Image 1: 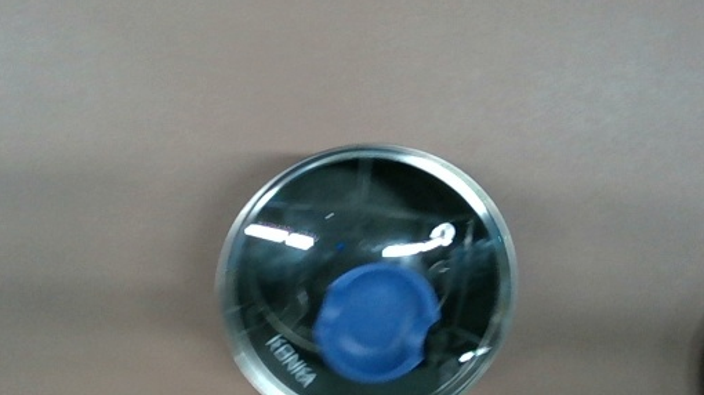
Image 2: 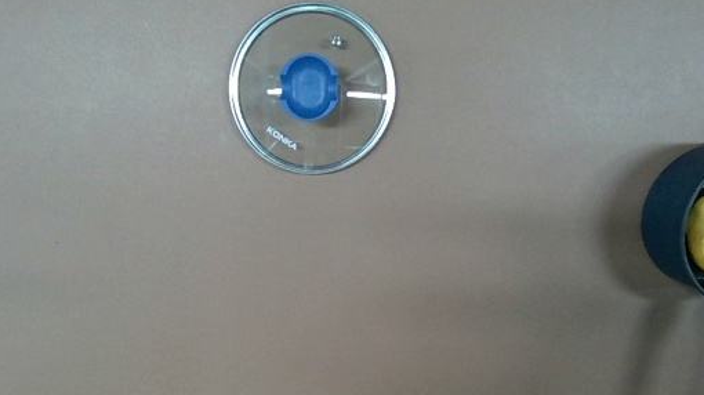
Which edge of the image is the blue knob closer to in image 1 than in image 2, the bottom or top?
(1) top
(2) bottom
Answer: (2) bottom
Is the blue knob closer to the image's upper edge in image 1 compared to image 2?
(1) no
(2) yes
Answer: (1) no
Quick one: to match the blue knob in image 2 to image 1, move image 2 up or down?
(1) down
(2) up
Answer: (1) down
